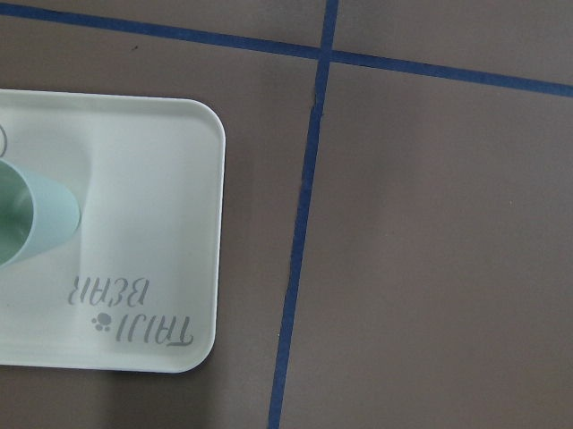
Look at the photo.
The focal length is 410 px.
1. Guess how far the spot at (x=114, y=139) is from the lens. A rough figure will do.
35 cm
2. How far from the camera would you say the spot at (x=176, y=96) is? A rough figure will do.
35 cm
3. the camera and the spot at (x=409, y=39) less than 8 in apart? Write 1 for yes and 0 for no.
0
